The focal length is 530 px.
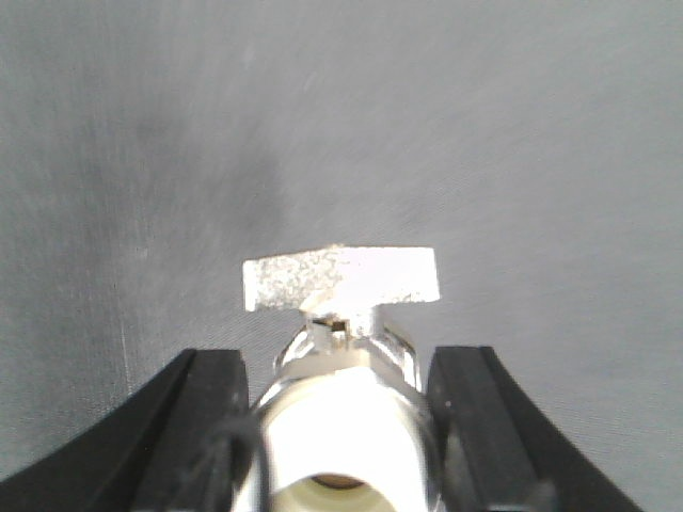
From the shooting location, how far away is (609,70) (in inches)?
12.65

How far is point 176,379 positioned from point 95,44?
0.894 ft

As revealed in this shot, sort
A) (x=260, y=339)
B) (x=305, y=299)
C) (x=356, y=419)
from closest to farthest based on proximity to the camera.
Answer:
(x=356, y=419)
(x=305, y=299)
(x=260, y=339)

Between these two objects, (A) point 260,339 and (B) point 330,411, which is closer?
(B) point 330,411

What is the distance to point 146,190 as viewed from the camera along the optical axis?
0.998ft

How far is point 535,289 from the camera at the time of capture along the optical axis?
0.31 m

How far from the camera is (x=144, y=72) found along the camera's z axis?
308mm

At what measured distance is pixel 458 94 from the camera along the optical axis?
0.32m

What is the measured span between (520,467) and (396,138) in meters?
0.25

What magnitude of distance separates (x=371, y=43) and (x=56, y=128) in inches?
7.48

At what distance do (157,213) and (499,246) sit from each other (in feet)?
0.65

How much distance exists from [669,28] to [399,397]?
0.34 metres

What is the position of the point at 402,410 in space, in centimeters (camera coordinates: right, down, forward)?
(1.4, 3.3, 9.7)

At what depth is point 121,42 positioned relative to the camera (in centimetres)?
30.9

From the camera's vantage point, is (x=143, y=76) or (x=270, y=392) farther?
(x=143, y=76)

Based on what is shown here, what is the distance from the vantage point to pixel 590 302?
0.31 m

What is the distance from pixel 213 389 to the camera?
0.10 metres

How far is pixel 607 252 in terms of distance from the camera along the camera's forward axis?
1.018ft

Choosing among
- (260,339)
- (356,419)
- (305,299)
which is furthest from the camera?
(260,339)

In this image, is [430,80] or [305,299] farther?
[430,80]

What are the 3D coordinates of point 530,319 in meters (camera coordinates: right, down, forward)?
(0.116, 0.050, 0.305)

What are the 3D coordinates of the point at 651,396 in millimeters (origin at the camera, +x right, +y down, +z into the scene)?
(184, 93, 303)

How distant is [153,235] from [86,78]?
0.324ft
